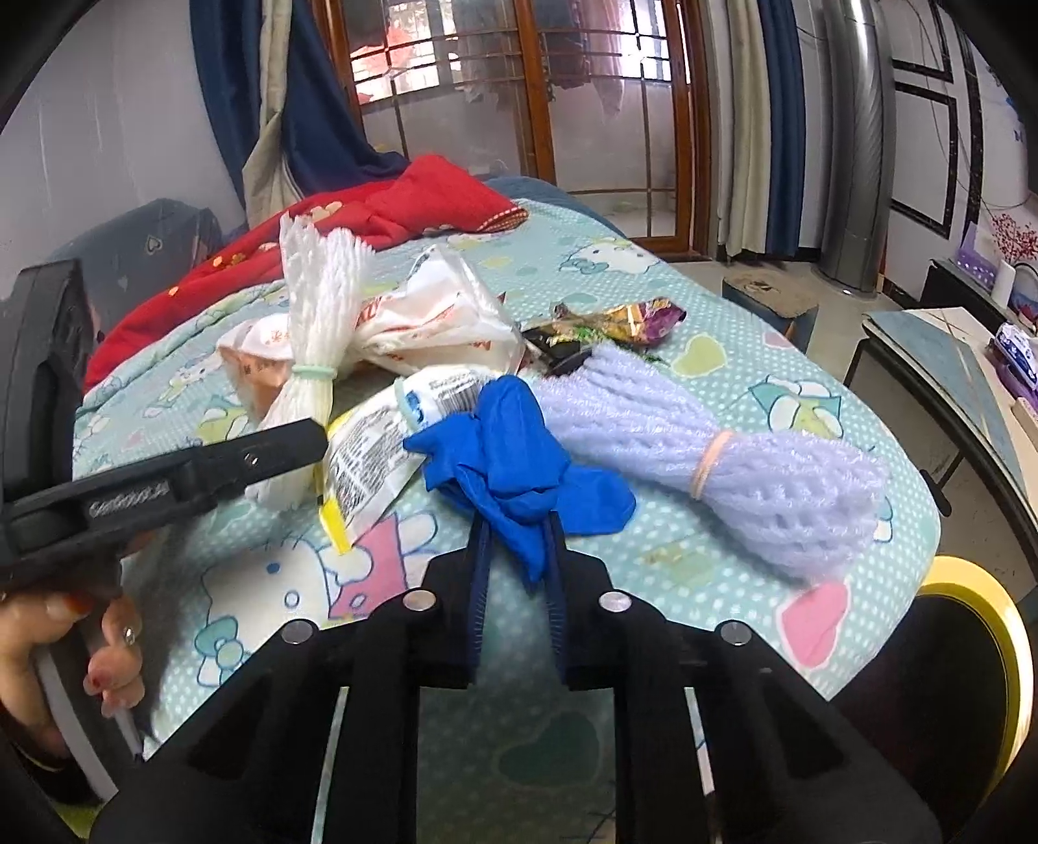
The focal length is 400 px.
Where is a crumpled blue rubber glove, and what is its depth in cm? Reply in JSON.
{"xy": [512, 448], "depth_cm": 12.8}
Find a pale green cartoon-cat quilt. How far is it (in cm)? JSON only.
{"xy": [747, 365], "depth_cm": 20.1}
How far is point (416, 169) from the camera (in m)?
0.470
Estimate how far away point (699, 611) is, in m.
0.111
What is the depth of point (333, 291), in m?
0.163
